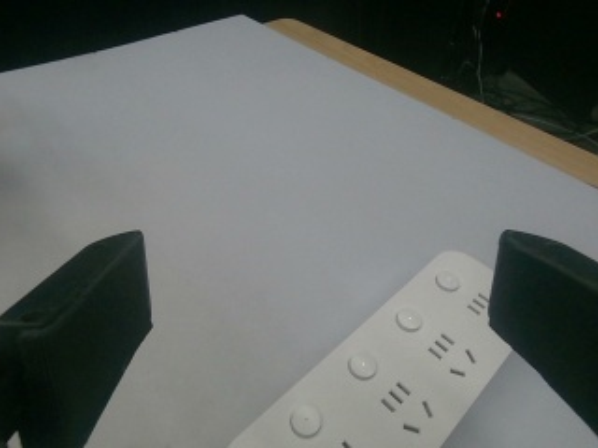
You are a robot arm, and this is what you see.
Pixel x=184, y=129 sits 16.7 in from the camera.
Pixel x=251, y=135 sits 16.7 in from the camera.
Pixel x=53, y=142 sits 15.3 in from the camera.
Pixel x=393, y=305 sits 9.8 in from the camera.
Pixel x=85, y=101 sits 17.6 in from the camera.
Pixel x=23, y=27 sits 20.1 in from the camera.
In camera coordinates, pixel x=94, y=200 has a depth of 13.2 in.
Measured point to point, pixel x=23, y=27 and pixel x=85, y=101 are 7.1 in apart.
